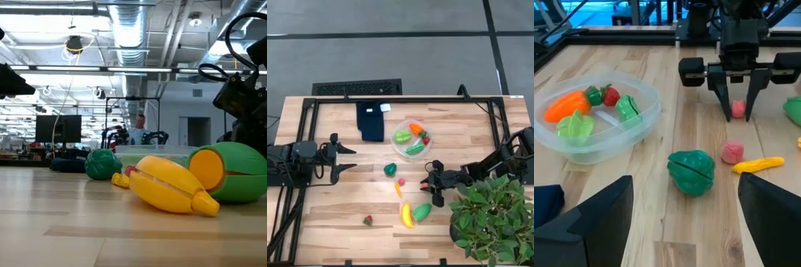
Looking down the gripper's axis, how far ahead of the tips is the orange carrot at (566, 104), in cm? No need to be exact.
27 cm
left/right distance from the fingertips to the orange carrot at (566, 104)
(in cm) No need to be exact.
Left: 15 cm
